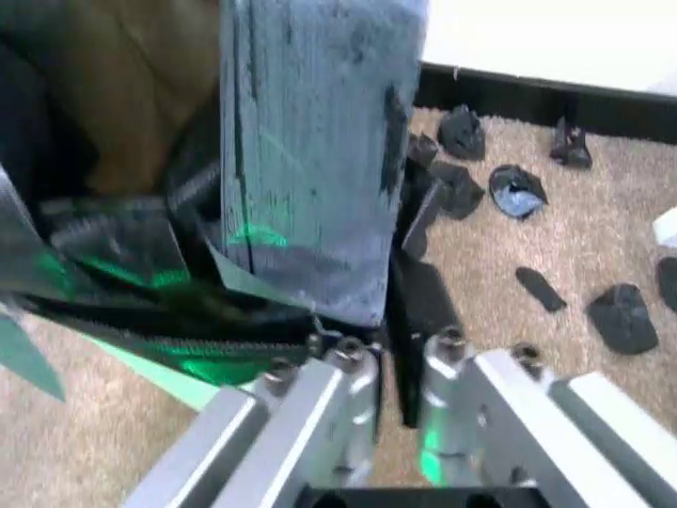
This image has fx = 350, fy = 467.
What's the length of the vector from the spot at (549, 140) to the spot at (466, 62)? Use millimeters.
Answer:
144 millimeters
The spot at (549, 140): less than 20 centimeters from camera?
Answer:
No
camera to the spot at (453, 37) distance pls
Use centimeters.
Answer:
44.4 centimeters
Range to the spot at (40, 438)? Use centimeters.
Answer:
32.2 centimeters
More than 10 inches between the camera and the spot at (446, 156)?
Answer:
Yes
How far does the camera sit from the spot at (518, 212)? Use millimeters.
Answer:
427 millimeters
